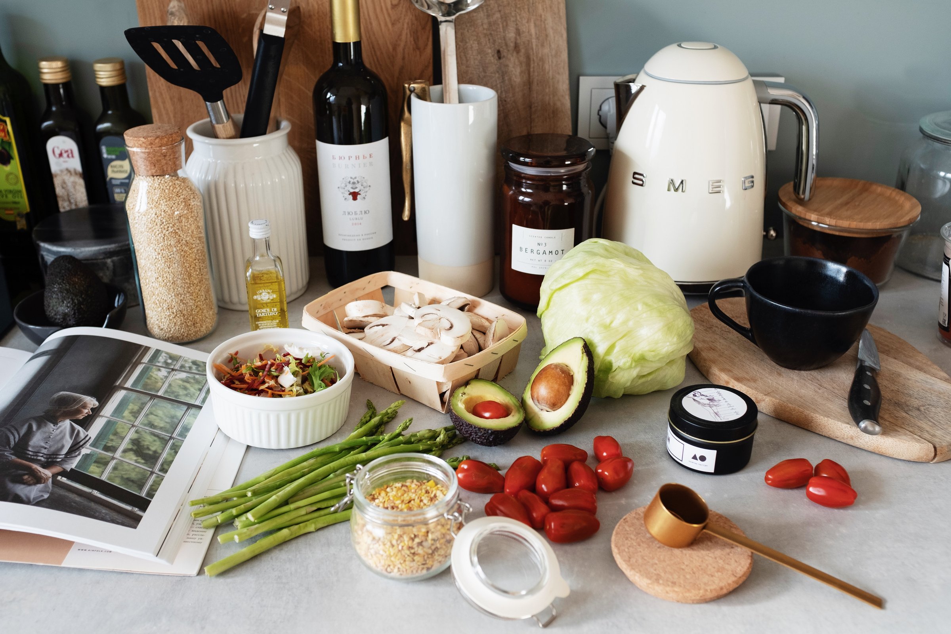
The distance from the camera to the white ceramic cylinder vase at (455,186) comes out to 1043 mm.
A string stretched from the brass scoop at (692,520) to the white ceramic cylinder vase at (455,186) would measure 430 mm.
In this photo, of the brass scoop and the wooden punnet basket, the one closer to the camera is the brass scoop.
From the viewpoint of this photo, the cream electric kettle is 1011 mm away.
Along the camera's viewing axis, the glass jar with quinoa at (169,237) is 962 mm out.
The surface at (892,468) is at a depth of 854 mm.
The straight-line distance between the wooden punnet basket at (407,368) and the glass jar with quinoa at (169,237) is 254 mm.
